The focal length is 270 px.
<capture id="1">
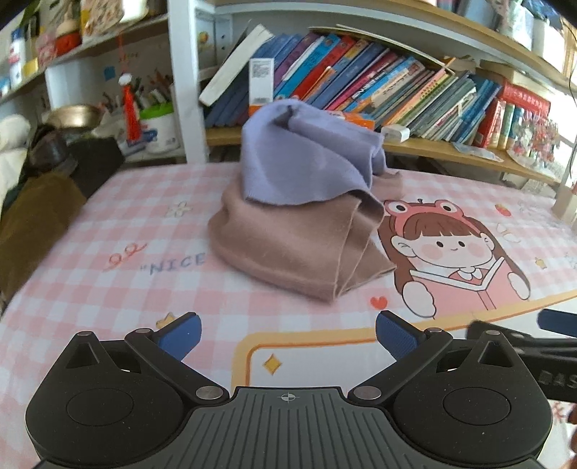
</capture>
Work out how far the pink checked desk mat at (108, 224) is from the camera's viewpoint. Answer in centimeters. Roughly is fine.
32

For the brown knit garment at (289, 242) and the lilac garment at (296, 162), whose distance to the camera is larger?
lilac garment

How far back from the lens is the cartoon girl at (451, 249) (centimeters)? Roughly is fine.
29

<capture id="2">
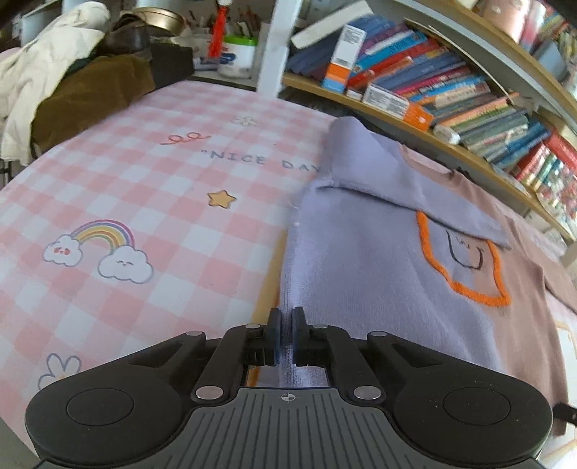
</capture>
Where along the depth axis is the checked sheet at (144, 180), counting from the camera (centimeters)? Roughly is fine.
23

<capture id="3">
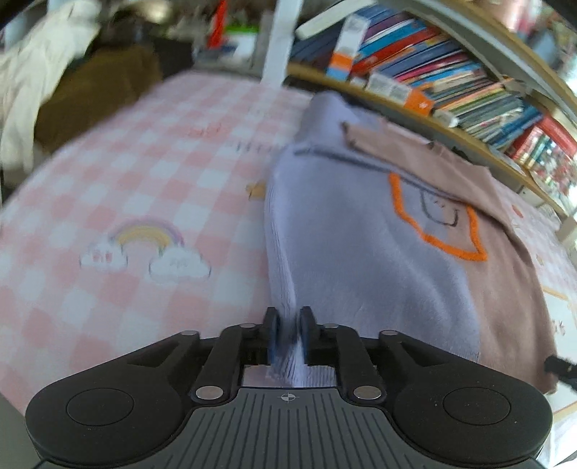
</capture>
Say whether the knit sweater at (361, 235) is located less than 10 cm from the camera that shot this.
nope

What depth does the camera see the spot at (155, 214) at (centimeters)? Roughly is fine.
20

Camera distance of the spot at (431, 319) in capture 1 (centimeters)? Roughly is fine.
22

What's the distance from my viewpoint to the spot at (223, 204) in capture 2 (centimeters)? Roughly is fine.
23

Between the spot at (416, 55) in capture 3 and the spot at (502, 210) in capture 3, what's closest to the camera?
spot at (502, 210) in capture 3

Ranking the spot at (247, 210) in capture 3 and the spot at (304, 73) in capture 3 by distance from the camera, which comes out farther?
spot at (304, 73) in capture 3

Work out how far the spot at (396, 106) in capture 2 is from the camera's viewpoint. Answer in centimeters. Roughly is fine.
44

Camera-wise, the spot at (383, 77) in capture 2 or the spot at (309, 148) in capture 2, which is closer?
spot at (309, 148) in capture 2

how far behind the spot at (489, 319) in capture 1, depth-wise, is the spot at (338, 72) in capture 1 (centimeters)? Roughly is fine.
21

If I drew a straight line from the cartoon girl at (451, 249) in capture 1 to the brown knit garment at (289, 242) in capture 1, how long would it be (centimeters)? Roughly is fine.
20

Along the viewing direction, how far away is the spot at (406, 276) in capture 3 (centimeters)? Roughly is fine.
20

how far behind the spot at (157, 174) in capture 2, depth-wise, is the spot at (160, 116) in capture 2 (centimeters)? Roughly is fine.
9

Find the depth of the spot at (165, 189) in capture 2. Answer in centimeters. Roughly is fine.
23

